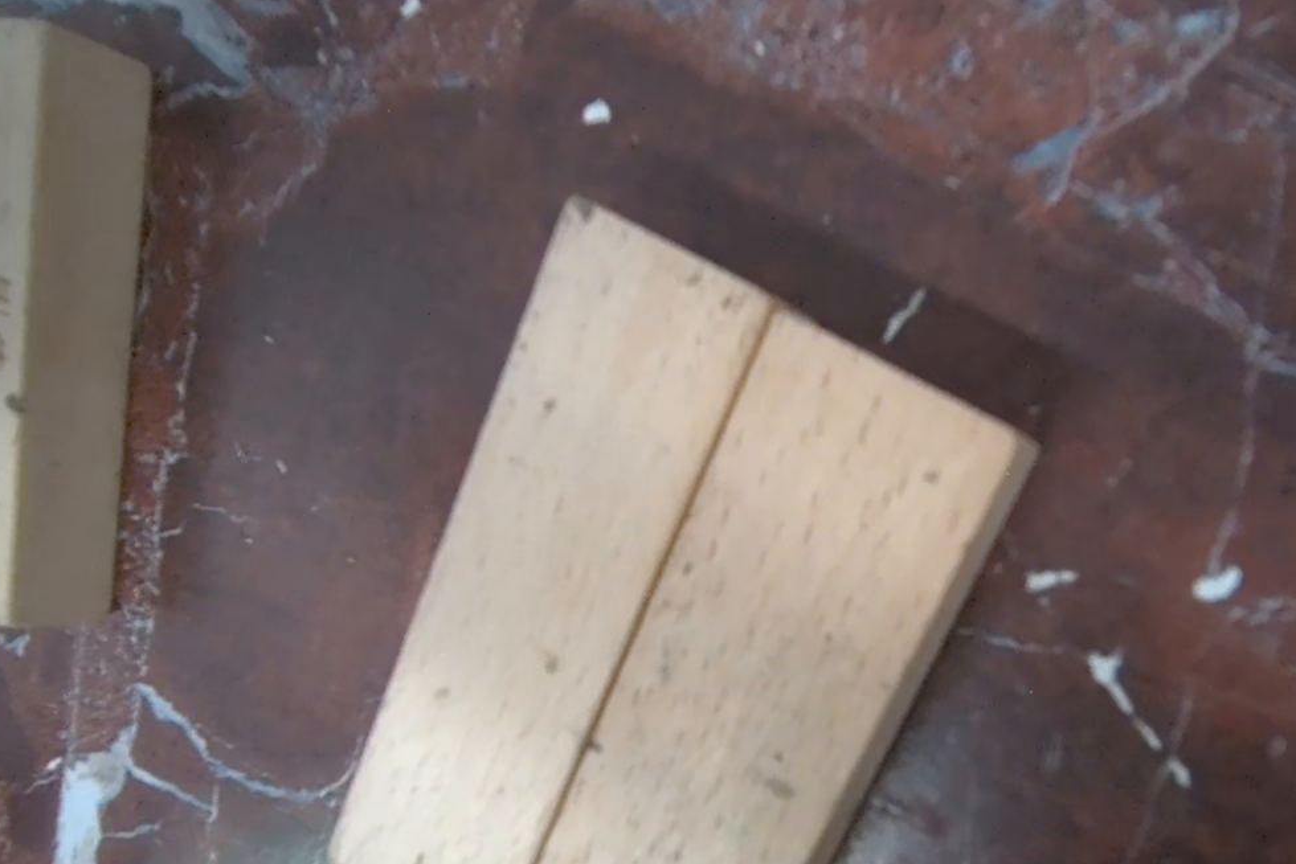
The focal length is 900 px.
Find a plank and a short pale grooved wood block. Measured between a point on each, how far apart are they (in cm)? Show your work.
Plank: at (859, 483), depth ≈ 7.7 cm
Short pale grooved wood block: at (39, 109), depth ≈ 11.6 cm
Offset in the image plane ≈ 11.4 cm
Depth offset = 11.6 − 7.7 = 3.9 cm
Distance = √(offset in the image plane² + depth offset²) = √(11.4² + 3.9²) = 12.0 cm
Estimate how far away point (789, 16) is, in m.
0.093
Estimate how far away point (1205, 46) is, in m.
0.079
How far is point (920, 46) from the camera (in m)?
0.088
